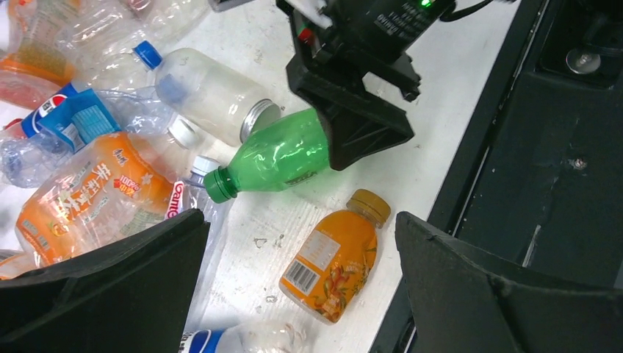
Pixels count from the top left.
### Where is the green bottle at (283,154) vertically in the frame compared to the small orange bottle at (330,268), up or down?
Up

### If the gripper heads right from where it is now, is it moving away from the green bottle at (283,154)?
Yep

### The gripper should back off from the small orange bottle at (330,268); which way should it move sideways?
Left

